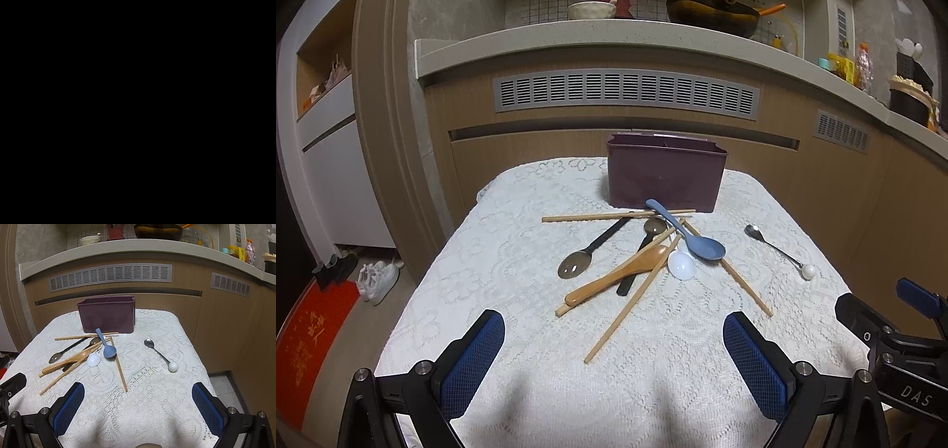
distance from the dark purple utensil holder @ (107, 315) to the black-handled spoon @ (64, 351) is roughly 7 in
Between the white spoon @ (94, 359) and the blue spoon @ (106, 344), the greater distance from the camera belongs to the blue spoon.
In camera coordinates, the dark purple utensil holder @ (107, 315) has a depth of 15 in.
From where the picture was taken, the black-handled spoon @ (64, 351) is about 13 in away.
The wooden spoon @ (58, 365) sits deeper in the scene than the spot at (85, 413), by 3 in.
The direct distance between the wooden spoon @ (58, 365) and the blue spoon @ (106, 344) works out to 6 in.
